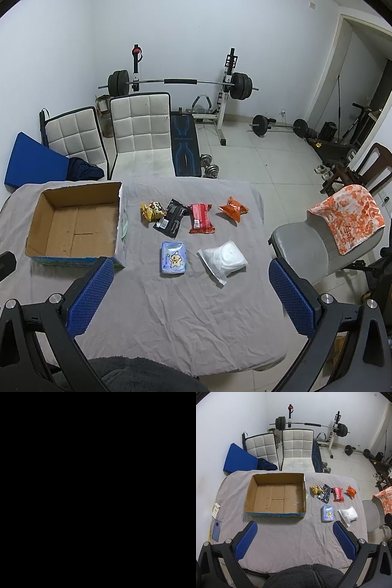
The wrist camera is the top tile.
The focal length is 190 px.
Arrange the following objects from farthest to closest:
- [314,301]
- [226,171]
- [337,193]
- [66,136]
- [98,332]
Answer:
[226,171] → [66,136] → [337,193] → [98,332] → [314,301]

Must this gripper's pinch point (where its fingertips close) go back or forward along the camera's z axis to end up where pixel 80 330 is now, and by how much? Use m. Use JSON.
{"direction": "back", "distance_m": 0.067}

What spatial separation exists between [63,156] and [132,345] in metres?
1.14

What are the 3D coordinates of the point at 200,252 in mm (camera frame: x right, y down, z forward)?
(15, 176, 556)

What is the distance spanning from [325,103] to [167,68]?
2.45 m

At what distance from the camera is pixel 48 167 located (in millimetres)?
831

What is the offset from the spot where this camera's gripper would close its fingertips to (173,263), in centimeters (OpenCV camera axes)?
(-6.5, 15.8, 39.3)

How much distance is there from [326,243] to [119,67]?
2581 millimetres

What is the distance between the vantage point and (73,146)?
1.03 meters

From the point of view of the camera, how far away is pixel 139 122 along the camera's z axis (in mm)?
1142

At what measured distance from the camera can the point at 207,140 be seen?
217.0 cm

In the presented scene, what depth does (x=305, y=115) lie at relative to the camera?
8.182ft

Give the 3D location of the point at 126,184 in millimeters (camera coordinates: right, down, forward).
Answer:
(-271, -47, 691)

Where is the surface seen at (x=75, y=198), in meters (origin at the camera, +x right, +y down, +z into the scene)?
(-0.443, 0.002, 0.577)

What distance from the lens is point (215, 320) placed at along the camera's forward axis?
440 mm

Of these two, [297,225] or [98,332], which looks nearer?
[98,332]

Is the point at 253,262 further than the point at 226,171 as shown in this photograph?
No

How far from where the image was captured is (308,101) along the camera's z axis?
89.12 inches

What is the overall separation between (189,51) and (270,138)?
1584 millimetres

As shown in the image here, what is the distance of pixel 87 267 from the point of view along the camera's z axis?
482 millimetres

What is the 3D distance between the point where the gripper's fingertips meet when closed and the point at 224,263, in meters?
0.42

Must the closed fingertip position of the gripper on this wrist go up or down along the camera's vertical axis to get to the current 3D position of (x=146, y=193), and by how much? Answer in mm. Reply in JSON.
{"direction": "up", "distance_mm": 51}

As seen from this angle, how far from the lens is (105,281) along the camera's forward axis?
3.96 inches

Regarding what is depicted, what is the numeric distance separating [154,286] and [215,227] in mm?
283

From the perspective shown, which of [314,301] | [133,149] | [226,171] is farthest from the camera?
[226,171]

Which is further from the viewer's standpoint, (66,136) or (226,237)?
(66,136)

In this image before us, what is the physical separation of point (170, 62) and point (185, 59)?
184mm
